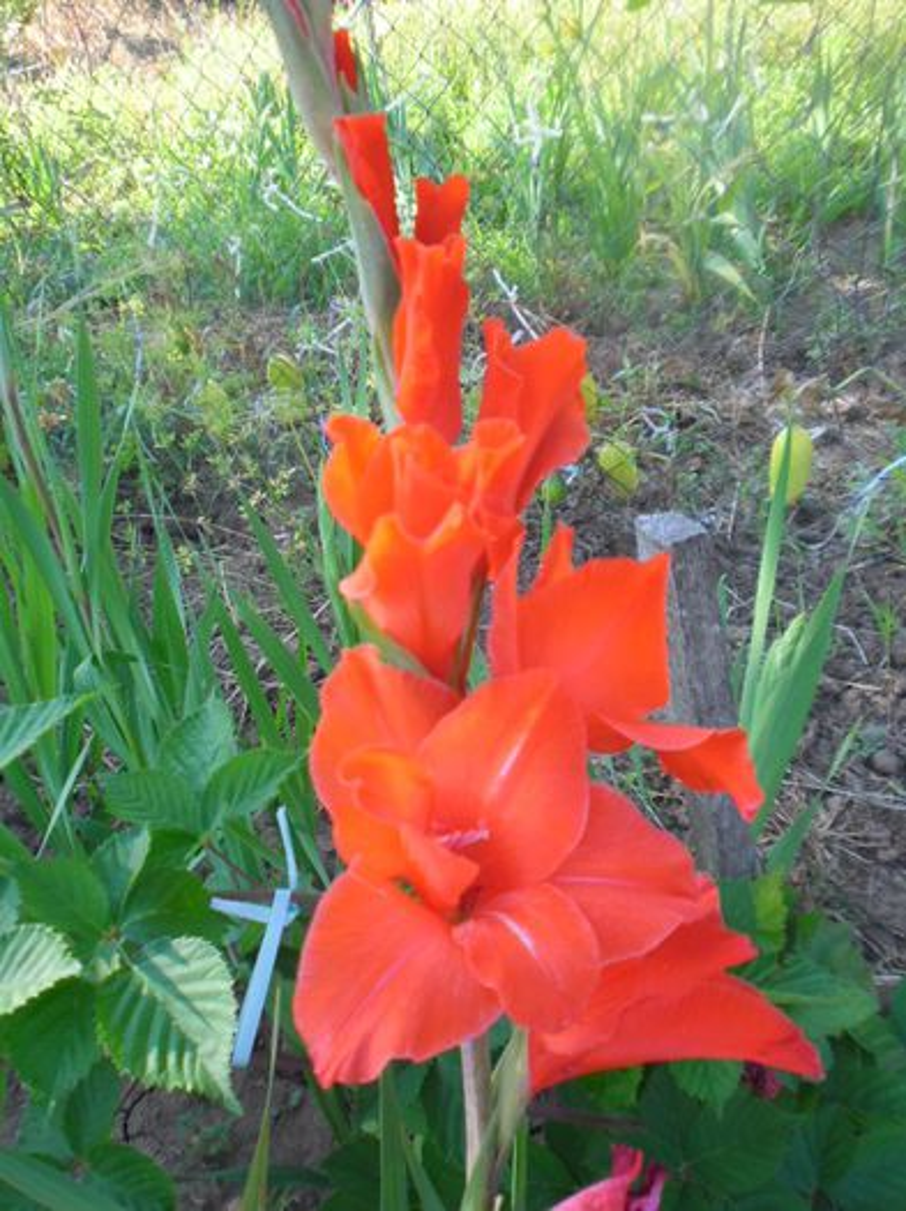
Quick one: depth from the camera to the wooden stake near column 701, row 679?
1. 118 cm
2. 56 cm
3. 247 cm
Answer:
1
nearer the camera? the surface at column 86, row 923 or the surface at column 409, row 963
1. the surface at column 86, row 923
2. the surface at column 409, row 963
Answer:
2
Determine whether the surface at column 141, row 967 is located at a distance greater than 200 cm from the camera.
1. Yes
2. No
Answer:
2
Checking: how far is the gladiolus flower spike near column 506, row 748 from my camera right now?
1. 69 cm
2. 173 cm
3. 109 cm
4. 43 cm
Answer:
1
